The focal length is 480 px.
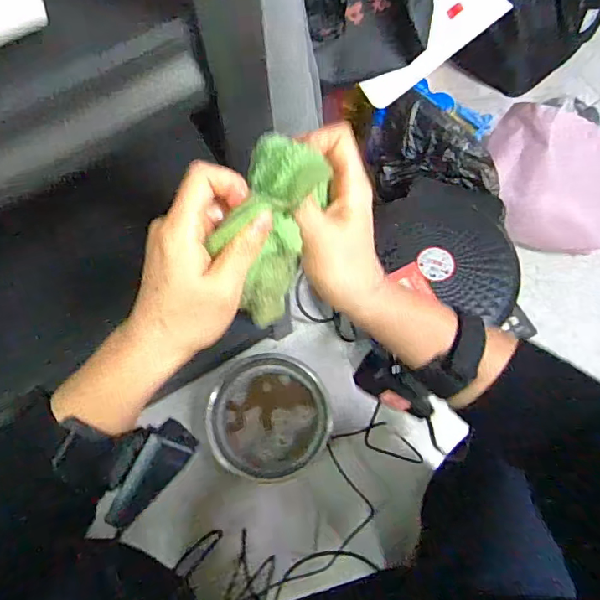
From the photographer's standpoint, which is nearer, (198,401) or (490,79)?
(198,401)

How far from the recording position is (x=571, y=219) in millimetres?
954

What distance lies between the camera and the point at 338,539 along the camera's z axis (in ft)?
2.83

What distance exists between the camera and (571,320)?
100.4 cm

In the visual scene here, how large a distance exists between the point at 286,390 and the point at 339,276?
0.59 meters

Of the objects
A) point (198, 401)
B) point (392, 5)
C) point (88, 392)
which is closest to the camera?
point (88, 392)

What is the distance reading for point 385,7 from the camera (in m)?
0.72

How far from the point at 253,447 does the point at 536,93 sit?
98.8 centimetres

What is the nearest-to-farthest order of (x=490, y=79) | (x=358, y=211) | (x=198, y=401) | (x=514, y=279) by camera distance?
(x=358, y=211), (x=514, y=279), (x=198, y=401), (x=490, y=79)

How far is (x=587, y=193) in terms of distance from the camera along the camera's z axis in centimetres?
92.0

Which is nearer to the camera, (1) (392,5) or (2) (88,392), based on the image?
(2) (88,392)

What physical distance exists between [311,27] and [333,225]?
21.84 inches

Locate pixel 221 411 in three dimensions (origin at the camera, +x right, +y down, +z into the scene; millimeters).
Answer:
(-139, 199, 859)

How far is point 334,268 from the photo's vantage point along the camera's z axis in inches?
12.52

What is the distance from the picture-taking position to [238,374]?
88.0 cm

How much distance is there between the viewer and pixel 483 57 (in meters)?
1.09

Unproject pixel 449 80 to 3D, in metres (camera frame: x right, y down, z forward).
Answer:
(0.358, -0.524, 1.155)

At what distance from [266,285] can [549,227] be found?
33.37 inches

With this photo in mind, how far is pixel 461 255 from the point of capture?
0.86 metres

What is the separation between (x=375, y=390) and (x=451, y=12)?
81.6cm

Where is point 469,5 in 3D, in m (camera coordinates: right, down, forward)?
(0.316, -0.549, 0.900)

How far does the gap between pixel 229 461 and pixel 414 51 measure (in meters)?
0.72
